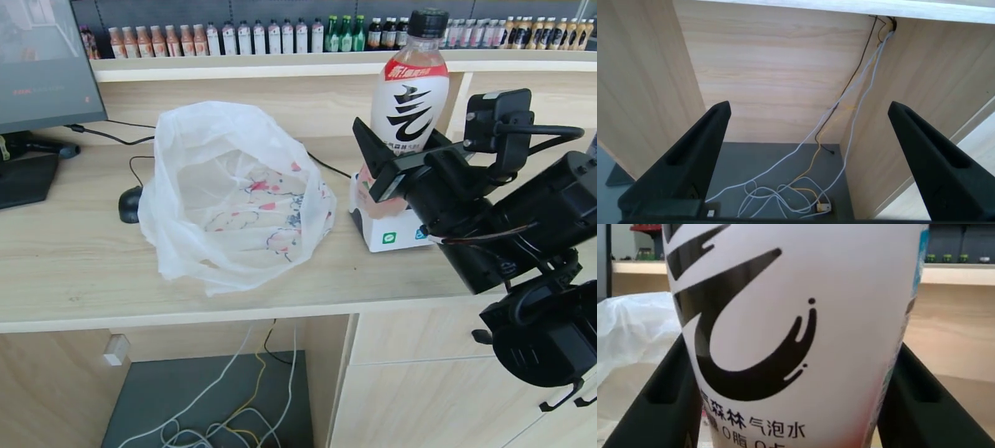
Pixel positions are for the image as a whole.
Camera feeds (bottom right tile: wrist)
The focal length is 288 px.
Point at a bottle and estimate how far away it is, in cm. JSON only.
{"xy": [791, 321], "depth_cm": 6.2}
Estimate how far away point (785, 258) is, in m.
0.057
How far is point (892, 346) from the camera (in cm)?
7.0
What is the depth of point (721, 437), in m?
0.088
